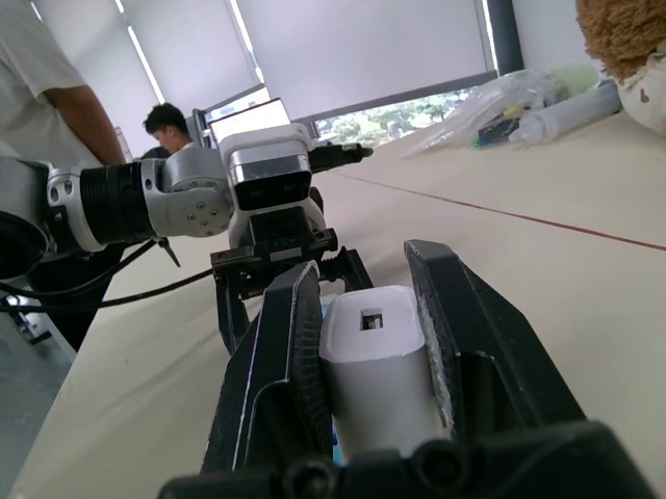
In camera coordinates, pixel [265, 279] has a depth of 24.8 cm.
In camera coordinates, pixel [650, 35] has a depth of 30.5 cm.
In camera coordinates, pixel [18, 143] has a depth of 91.1 cm.
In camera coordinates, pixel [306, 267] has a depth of 10.1 cm.
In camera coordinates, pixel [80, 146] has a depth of 94.8 cm.
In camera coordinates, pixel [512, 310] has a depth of 6.8 cm.
